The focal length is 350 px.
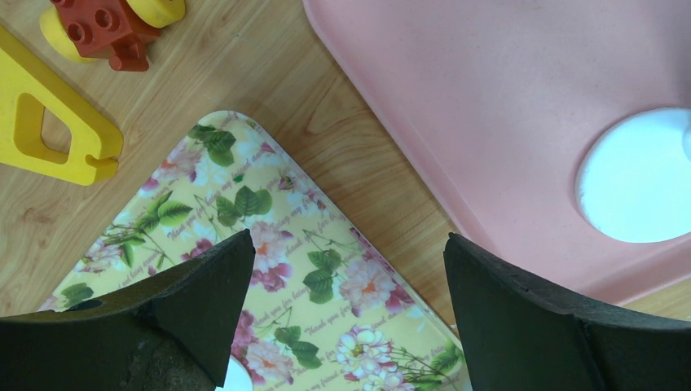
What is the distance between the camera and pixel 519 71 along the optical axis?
0.509 ft

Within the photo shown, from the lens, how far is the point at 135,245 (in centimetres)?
22.3

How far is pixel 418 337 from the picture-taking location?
207 mm

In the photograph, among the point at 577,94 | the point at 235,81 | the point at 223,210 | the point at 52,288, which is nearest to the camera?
the point at 577,94

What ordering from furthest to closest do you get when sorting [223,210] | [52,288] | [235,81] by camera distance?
[52,288] → [223,210] → [235,81]

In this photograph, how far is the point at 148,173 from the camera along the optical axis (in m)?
0.207

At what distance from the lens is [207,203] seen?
0.203 meters

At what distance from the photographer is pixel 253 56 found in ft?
0.574

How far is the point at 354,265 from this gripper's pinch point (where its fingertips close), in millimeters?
53

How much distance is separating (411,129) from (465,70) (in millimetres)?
36

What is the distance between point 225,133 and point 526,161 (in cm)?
15.3

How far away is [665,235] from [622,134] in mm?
54

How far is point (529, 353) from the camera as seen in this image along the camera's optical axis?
0.080 meters

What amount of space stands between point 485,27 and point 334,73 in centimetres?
7.1

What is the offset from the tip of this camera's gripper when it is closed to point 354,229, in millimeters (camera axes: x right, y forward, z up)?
(2, 28, 2)

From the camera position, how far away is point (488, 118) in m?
0.164

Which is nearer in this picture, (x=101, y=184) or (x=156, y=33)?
(x=156, y=33)

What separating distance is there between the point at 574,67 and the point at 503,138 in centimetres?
4.0

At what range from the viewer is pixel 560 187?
0.168 m

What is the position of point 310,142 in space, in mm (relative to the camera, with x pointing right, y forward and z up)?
(-21, 184, 29)

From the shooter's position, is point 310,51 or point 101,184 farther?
point 101,184

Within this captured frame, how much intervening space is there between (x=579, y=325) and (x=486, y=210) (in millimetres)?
119

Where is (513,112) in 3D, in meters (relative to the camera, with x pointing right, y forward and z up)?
(0.074, 0.161, 0.040)

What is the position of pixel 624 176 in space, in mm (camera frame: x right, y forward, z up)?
(123, 157, 10)

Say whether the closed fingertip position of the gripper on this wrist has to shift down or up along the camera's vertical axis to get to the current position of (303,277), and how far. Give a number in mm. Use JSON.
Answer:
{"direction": "down", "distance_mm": 29}

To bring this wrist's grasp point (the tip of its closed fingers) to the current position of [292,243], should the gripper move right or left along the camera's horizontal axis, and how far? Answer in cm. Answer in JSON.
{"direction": "left", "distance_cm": 3.2}
